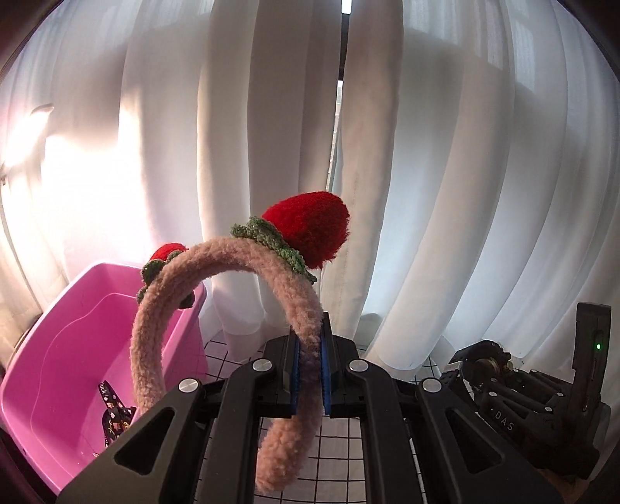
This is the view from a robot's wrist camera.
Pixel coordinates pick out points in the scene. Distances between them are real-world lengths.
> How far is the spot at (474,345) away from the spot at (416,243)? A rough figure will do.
About 195 mm.
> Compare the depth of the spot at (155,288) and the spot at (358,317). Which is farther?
The spot at (358,317).
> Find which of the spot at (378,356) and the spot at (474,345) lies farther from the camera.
The spot at (378,356).
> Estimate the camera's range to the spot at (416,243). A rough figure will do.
About 338 mm.
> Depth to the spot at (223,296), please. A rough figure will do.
About 352 mm.
